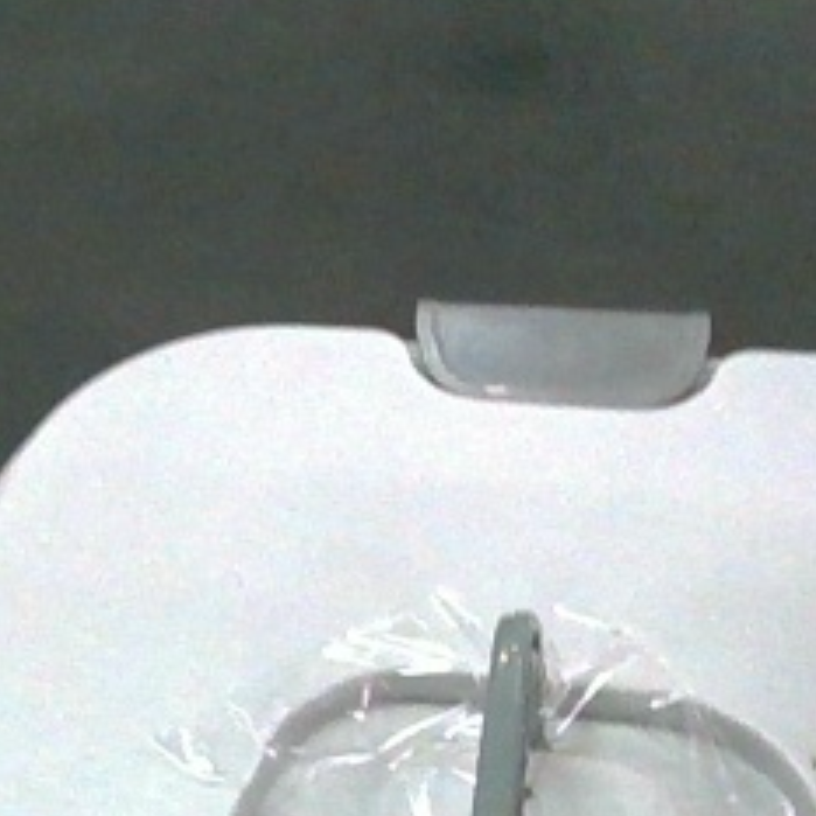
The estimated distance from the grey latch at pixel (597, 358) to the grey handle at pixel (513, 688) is 10 cm.
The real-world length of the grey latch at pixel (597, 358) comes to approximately 6 cm.
